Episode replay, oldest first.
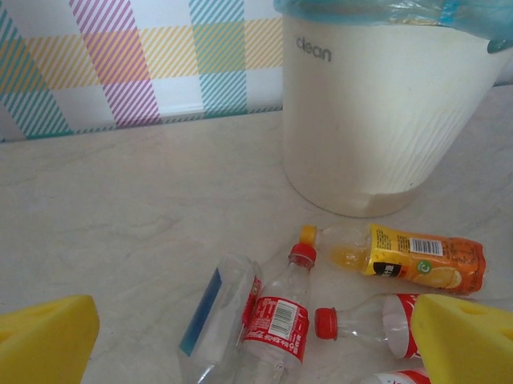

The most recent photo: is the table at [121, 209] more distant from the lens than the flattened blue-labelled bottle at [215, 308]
Yes.

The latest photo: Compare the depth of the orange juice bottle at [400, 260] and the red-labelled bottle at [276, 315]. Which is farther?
orange juice bottle

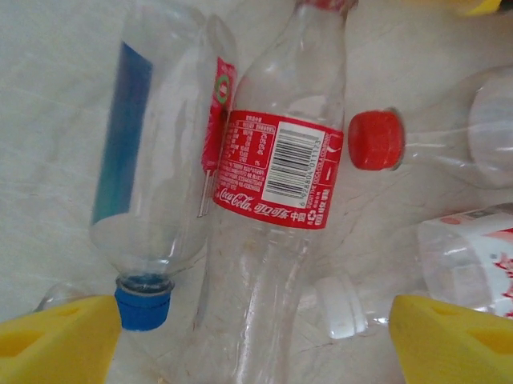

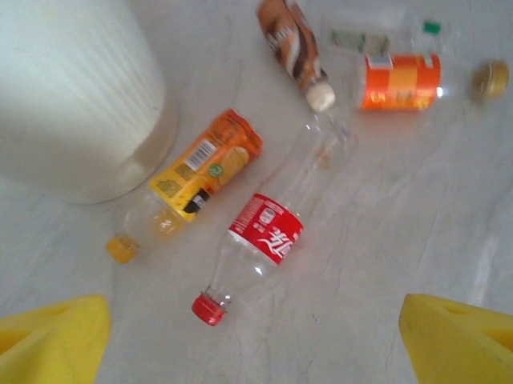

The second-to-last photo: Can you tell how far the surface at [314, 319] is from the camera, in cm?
20.7

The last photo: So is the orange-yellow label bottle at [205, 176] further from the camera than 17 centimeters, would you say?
Yes.

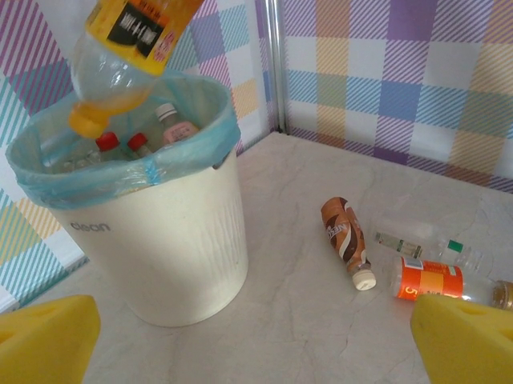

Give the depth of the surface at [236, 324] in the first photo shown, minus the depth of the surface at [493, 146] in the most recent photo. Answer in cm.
-33.4

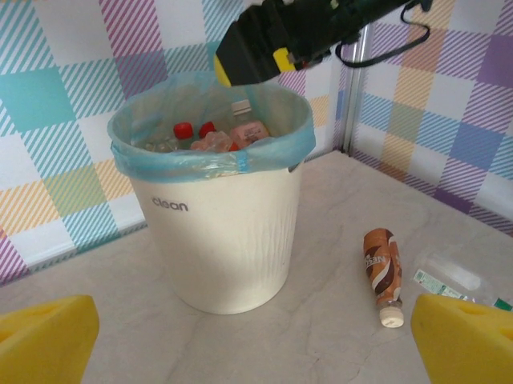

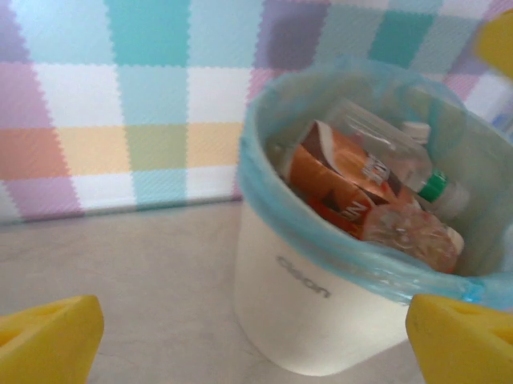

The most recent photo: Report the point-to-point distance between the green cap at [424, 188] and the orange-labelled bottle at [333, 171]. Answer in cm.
12.0

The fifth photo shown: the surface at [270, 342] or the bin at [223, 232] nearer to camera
bin at [223, 232]

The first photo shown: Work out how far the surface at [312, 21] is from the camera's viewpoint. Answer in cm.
28.3

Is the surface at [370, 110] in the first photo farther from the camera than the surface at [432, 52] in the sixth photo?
No.

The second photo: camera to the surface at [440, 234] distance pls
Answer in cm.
17.0

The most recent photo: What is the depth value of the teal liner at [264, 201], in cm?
21.8

